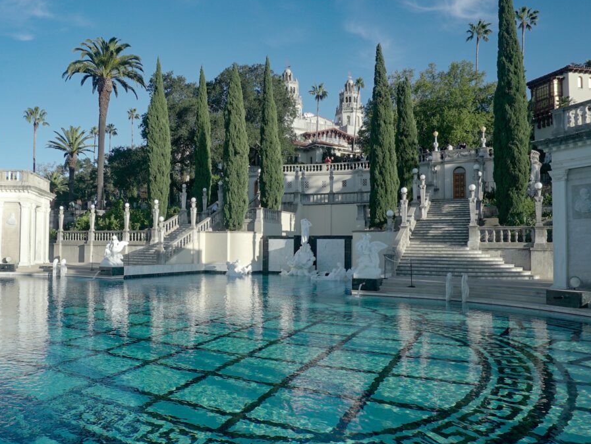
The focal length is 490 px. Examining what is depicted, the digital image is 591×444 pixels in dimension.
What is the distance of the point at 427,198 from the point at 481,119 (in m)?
19.7

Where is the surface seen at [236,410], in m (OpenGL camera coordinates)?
(-0.73, -2.28, -5.83)

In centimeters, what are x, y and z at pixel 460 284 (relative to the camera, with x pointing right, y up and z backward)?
(618, -240, -2006)

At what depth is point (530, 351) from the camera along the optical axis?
989cm

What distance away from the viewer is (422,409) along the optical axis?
6.21m

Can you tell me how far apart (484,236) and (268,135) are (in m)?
18.2

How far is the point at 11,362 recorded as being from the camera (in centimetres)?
726

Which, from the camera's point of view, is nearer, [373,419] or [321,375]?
[373,419]

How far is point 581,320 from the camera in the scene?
45.9ft

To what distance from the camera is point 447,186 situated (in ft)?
144

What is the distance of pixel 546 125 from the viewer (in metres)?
51.2

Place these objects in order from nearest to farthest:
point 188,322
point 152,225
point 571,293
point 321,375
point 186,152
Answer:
point 321,375 < point 188,322 < point 571,293 < point 152,225 < point 186,152

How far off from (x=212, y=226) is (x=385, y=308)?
2172 centimetres

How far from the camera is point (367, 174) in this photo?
45.5 metres

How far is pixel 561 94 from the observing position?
5065 centimetres

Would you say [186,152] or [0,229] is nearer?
[0,229]

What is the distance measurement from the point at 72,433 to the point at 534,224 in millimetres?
26189

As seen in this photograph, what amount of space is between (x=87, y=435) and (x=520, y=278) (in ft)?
68.6

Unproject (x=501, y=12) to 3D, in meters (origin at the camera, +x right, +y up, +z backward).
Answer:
(12.12, 12.62, -32.04)

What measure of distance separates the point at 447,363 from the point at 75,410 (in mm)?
6034

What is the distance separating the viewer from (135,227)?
1392 inches

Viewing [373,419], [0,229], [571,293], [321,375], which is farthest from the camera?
[0,229]

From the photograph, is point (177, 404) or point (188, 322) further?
point (188, 322)
